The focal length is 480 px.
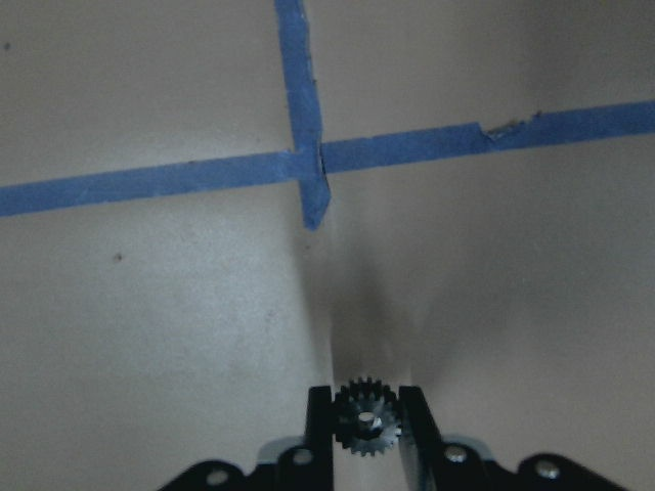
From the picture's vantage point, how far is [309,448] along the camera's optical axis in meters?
0.118

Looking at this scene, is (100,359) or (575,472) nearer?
(575,472)

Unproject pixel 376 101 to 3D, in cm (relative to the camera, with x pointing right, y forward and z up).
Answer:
(1.5, 15.1, 4.6)

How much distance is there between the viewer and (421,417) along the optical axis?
0.442 ft

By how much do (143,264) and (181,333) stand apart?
0.092 ft

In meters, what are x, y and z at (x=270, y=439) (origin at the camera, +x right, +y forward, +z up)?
(-0.022, 0.178, -0.072)

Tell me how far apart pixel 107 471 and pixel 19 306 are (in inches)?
2.81

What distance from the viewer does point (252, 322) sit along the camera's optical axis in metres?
0.168

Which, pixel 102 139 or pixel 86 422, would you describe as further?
pixel 86 422

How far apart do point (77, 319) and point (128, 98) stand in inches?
3.16

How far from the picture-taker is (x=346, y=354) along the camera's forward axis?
6.67 inches

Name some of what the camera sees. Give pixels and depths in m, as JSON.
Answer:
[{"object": "small black bearing gear", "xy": [366, 418], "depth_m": 0.143}]

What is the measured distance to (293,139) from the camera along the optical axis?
0.506ft

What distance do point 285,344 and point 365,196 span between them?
0.060 metres

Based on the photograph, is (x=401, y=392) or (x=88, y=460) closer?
(x=401, y=392)

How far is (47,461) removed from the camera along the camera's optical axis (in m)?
0.184

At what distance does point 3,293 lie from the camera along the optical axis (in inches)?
6.68

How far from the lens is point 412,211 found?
158 millimetres
